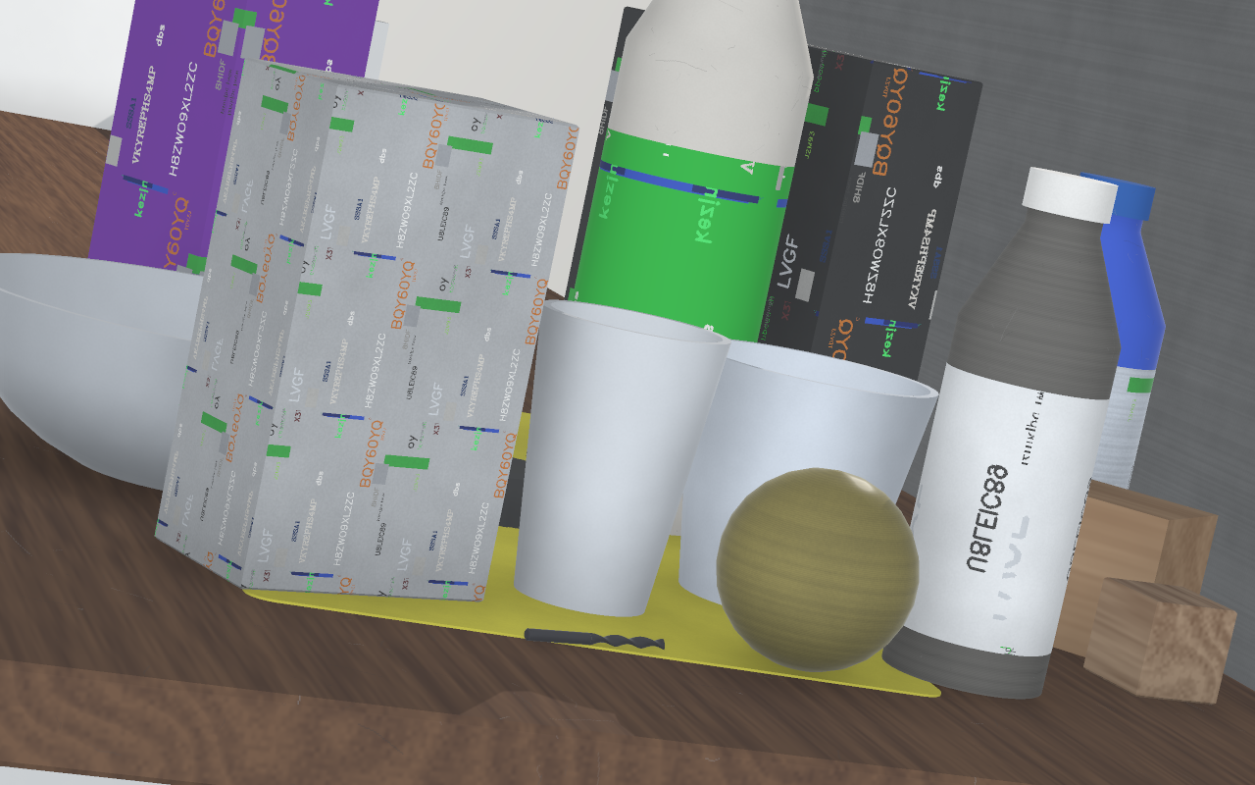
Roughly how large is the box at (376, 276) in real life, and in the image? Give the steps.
Actual span ~ 16.2 cm
Endpoints: (317, 591), (413, 86)
Span in the image = sqrt((413 - 317)**2 + (591 - 86)**2) = 514 px
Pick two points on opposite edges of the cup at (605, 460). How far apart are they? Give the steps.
Actual span ~ 5.5 cm
Endpoints: (527, 445), (687, 477)
Span in the image = sqrt((687 - 527)**2 + (477 - 445)**2) = 163 px
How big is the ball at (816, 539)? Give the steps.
Actual span ~ 6.6 cm
Endpoints: (813, 468), (822, 671)
Span in the image = sqrt((822 - 813)**2 + (671 - 468)**2) = 203 px
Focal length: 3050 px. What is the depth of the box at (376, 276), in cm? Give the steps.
Distance = focal length * actual span / span in the image = 3050 * 16.2 / 514 = 96.1 cm
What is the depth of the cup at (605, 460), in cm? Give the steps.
Distance = focal length * actual span / span in the image = 3050 * 5.5 / 163 = 102.9 cm
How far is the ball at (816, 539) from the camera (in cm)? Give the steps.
Distance = focal length * actual span / span in the image = 3050 * 6.6 / 203 = 99.2 cm
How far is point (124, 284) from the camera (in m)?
1.184
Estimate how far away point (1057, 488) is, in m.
1.016
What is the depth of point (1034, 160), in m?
2.068
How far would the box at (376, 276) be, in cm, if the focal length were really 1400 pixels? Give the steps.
Distance = focal length * actual span / span in the image = 1400 * 16.2 / 514 = 44.1 cm
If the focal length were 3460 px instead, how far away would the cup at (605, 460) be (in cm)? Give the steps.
Distance = focal length * actual span / span in the image = 3460 * 5.5 / 163 = 116.7 cm
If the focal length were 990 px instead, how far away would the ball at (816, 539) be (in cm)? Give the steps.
Distance = focal length * actual span / span in the image = 990 * 6.6 / 203 = 32.2 cm
